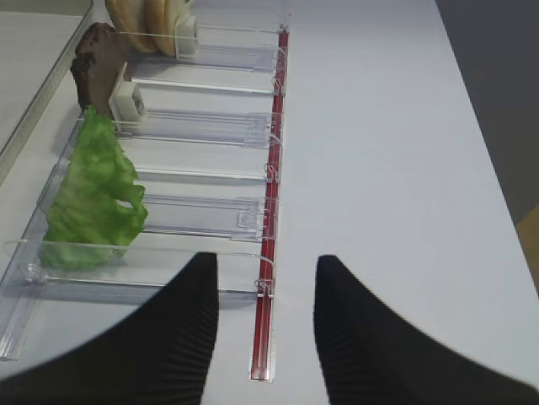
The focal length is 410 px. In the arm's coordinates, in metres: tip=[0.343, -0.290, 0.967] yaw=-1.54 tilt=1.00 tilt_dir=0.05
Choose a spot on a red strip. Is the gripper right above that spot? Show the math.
Red strip: pixel (264, 305)
Where the gripper would land: (272, 386)
Gap right in the picture ≈ -0.005 m
Gap up in the picture ≈ 0.051 m
Picture right, in the arm's axes = (cos(yaw), sin(yaw)) = (cos(-1.54), sin(-1.54)) = (0.031, -1.000)
Picture up, in the arm's axes = (-sin(yaw), cos(yaw)) = (1.000, 0.031)
Move = gap right × picture right + gap up × picture up = -0.005 × (0.031, -1.000) + 0.051 × (1.000, 0.031) = (0.051, 0.007) m
Target = tip + move = (0.343, -0.290) + (0.051, 0.007) = (0.394, -0.283) m
Distance to move = √(0.051² + 0.007²) = 0.051 m
Lined up (within 0.02 m)? 0.051 ≥ 0.02, so no
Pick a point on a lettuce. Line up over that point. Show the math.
Lettuce: pixel (87, 213)
Where the gripper would land: (272, 386)
Gap right in the picture ≈ -0.126 m
Gap up in the picture ≈ 0.098 m
Picture right, in the arm's axes = (cos(yaw), sin(yaw)) = (cos(-1.54), sin(-1.54)) = (0.031, -1.000)
Picture up, in the arm's axes = (-sin(yaw), cos(yaw)) = (1.000, 0.031)
Move = gap right × picture right + gap up × picture up = -0.126 × (0.031, -1.000) + 0.098 × (1.000, 0.031) = (0.094, 0.129) m
Target = tip + move = (0.343, -0.290) + (0.094, 0.129) = (0.437, -0.161) m
Distance to move = √(0.094² + 0.129²) = 0.160 m
Lined up already (within 0.02 m)? 0.160 ≥ 0.02, so no
